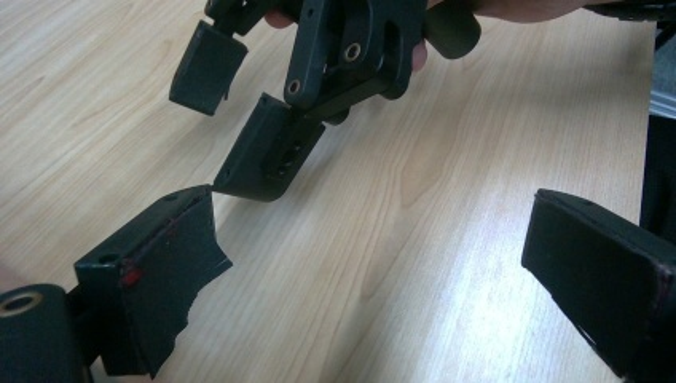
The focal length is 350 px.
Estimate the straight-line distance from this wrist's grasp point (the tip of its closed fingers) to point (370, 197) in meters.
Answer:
0.095

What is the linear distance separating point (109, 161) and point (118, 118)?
0.036 m

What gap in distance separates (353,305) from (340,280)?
0.048 feet

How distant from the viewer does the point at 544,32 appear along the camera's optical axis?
279mm

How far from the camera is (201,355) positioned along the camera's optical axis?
0.166 meters

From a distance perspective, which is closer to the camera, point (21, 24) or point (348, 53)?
point (348, 53)

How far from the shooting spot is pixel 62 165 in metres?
0.220

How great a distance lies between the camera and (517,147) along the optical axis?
0.224 meters

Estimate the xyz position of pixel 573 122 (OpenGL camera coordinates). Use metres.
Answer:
(0.160, 0.048, -0.234)

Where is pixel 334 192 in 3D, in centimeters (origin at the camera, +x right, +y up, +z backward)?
(-0.2, 0.0, -20.9)

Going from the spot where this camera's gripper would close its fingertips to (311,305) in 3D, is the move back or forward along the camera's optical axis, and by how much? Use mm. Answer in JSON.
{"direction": "forward", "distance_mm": 64}

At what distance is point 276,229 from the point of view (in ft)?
0.649

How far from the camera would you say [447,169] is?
217 millimetres

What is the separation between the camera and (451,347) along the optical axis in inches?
6.60

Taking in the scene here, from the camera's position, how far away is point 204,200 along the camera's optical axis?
86mm

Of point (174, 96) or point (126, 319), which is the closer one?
point (126, 319)

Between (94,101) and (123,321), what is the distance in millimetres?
247

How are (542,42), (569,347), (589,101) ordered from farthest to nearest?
(542,42), (589,101), (569,347)

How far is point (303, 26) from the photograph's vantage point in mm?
107

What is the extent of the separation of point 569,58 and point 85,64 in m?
0.374

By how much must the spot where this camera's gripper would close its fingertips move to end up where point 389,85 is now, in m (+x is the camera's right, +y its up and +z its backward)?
(0.005, 0.038, 0.014)

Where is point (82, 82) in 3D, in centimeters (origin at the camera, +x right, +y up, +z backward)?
(-19.1, 8.2, -25.6)

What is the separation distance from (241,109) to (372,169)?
0.102m

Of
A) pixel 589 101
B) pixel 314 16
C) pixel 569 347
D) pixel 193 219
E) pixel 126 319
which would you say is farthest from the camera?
pixel 589 101

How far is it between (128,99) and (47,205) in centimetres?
8.8

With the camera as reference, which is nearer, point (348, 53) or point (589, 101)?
point (348, 53)

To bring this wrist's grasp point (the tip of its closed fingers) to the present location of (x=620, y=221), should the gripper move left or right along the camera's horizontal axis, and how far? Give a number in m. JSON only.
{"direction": "right", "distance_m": 0.052}
